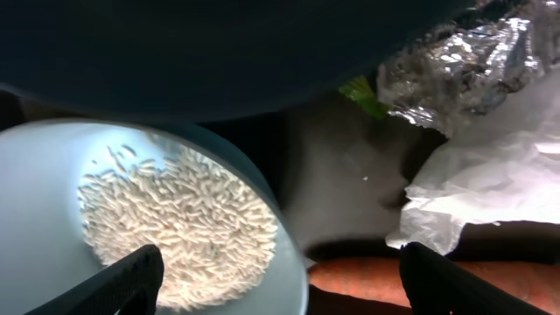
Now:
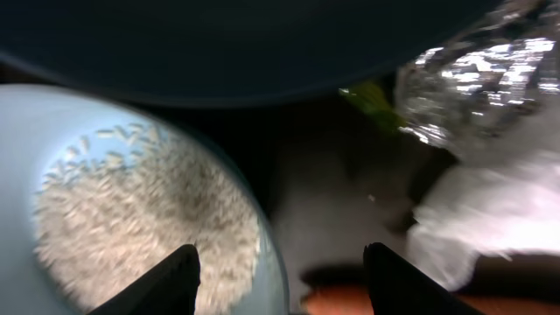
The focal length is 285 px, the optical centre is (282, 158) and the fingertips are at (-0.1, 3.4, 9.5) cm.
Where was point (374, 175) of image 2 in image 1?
[367, 158]
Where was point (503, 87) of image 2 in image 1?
[486, 66]
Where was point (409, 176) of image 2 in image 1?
[400, 156]
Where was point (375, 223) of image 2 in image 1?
[372, 202]
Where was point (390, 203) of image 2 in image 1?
[384, 183]
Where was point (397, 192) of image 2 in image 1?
[390, 173]
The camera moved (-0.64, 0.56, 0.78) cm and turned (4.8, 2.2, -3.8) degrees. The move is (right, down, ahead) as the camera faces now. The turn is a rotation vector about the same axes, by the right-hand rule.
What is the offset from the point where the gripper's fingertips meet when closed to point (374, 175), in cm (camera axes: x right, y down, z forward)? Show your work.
In image 1: (367, 158)
Lens distortion: small
With the camera's turn undone = (367, 158) rotated by (-4.8, -2.2, 3.8) degrees = (355, 187)
Disparity in x = 355 - 374 = -19 px
Pixels from centre = 355 - 282 = 73 px
Depth = (focal length × move right - pixels from centre × move ahead) / disparity = (285 × (-0.64) - 73 × 0.78) / (-19) = (-182.4 - 56.94) / (-19) = -239.34 / (-19) = 12.6 cm
Right of the camera = (x - centre x) × depth / focal length = (374 - 282) × 12.6 / 285 = 4.1 cm
Down from the camera = (y - centre y) × depth / focal length = (175 - 158) × 12.6 / 285 = 0.8 cm
From the fingertips = (right, down, depth) - fingertips = (4.1, 0.8, 12.6) - (-0.1, 3.4, 9.5) = (4.2, -2.6, 3.1) cm
Between the fingers? no
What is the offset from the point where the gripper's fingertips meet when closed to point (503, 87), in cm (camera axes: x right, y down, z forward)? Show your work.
In image 1: (486, 66)
Lens distortion: small
With the camera's turn undone = (486, 66) rotated by (-4.8, -2.2, 3.8) degrees = (470, 106)
Disparity in x = 470 - 503 = -33 px
Pixels from centre = 470 - 282 = 188 px
Depth = (focal length × move right - pixels from centre × move ahead) / disparity = (285 × (-0.64) - 188 × 0.78) / (-33) = (-182.4 - 146.64) / (-33) = -329.04 / (-33) = 10.0 cm
Right of the camera ≈ 7.9 cm
Down from the camera ≈ -2.5 cm
From the fingertips = (right, down, depth) - fingertips = (7.9, -2.5, 10.0) - (-0.1, 3.4, 9.5) = (8.0, -5.9, 0.5) cm
Between the fingers? no
